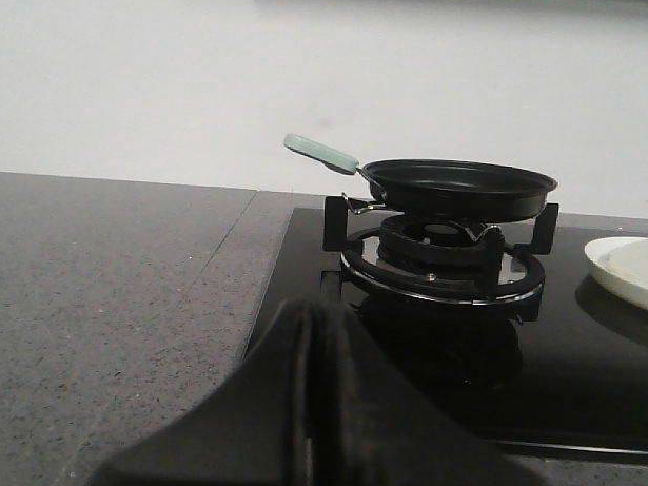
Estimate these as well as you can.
Which of the spot at pixel 362,252 and the spot at pixel 538,415 is at the greater distance from the camera?
spot at pixel 362,252
Of the spot at pixel 21,250 and the spot at pixel 188,308, which one is farther from the camera?
spot at pixel 21,250
Do you think the spot at pixel 332,243 or the spot at pixel 205,35 is closer to the camera?
spot at pixel 332,243
